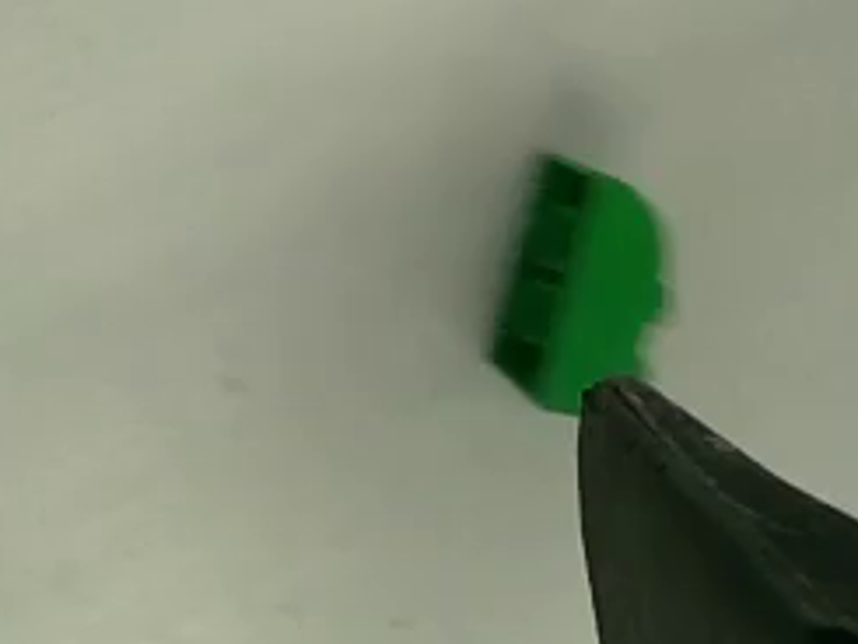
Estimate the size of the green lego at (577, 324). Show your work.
Physical size ≈ 4.5 cm
Opposite edges: (555, 406), (618, 180)
Size in the image = sqrt((618 - 555)^2 + (406 - 180)^2) = 235 px
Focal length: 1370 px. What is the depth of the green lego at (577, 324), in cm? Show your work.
Distance = focal length * physical size / size in the image = 1370 * 4.5 / 235 = 26.2 cm
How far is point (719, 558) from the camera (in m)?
0.10
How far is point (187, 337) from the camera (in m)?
0.28
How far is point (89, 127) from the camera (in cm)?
26.3
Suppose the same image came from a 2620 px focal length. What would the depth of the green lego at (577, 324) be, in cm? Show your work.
Distance = focal length * physical size / size in the image = 2620 * 4.5 / 235 = 50.2 cm
